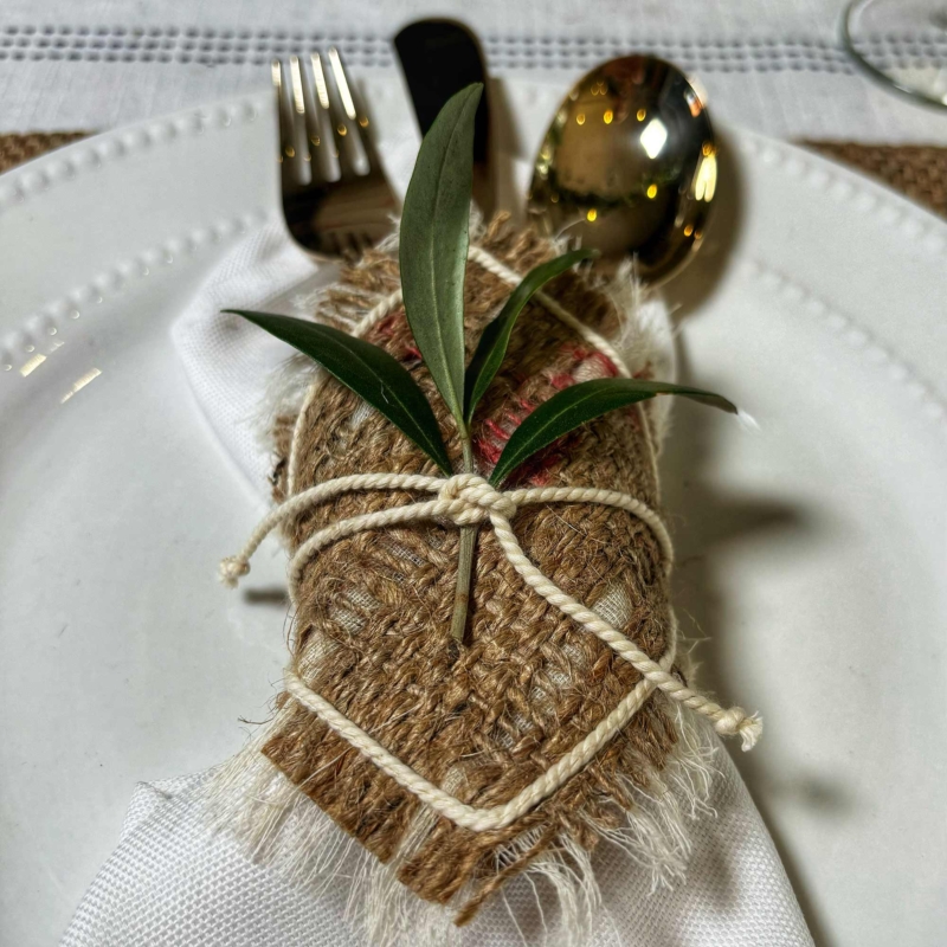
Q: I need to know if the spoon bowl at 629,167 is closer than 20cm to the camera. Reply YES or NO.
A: NO
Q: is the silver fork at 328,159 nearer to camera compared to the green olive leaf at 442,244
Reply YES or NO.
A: NO
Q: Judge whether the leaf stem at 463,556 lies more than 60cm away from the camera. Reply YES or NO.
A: NO
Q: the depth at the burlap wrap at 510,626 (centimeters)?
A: 22.7
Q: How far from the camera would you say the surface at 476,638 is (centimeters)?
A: 22.7
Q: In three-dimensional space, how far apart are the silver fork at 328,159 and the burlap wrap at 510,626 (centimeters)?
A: 15.2
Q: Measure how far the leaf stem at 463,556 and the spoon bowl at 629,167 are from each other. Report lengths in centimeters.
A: 14.2
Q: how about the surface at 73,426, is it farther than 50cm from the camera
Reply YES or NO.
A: NO
